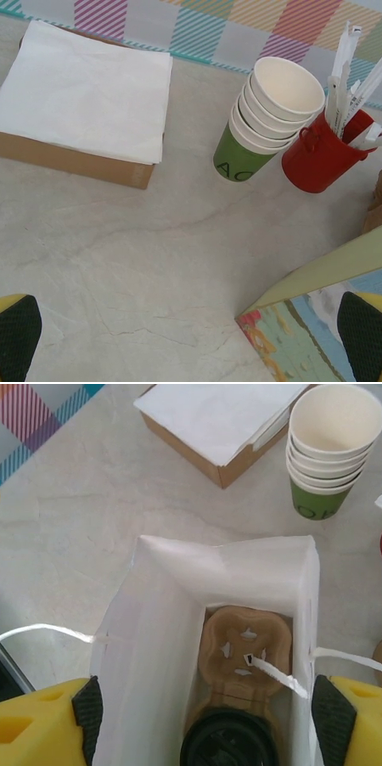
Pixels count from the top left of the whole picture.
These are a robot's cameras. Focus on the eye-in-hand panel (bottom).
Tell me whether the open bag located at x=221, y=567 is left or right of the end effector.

Right.

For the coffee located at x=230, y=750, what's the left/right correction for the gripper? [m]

Around 0.024 meters right.

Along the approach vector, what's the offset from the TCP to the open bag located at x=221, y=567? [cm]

14.9 centimeters.

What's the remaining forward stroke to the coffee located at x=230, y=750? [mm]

Around 122 millimeters forward.

